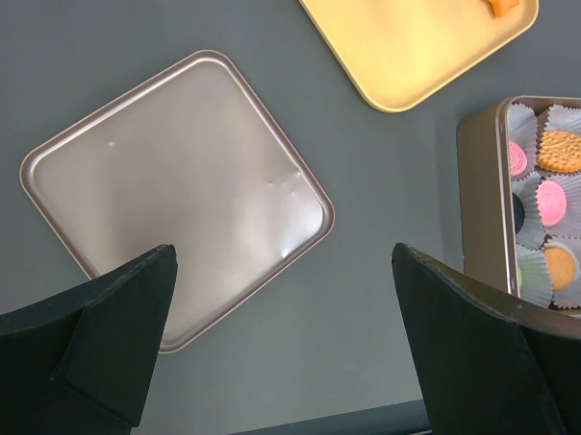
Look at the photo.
From the wrist camera's view, which side of the orange cookie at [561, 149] faces toward the gripper: left or right?
left
The orange cookie would fall on which page of a book spread, right or left, if the image is printed mirrored?
left
Would cropping away the left half of the photo leave the part of the yellow tray at [405, 34] in it?
yes
